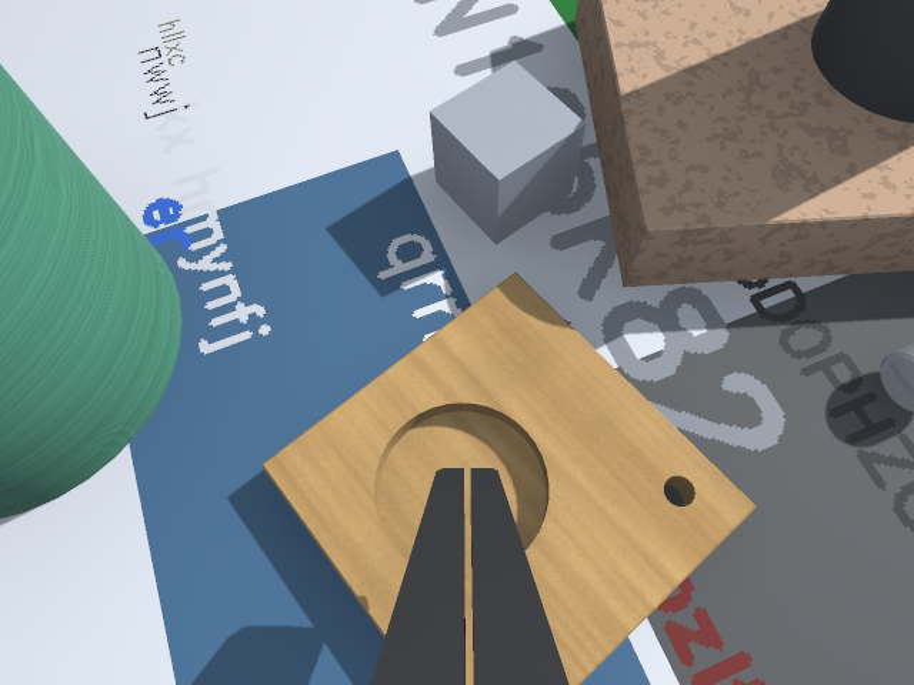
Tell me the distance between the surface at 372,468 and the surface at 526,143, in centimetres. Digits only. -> 8.4
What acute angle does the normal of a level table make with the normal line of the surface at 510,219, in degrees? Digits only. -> 90
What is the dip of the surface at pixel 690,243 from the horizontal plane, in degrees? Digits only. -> 90
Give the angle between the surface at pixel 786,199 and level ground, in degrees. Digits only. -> 0
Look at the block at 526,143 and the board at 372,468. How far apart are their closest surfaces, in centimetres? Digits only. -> 1.4
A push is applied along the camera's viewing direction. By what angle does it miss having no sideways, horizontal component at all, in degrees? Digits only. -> 24
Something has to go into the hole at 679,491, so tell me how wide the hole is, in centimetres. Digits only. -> 0.7
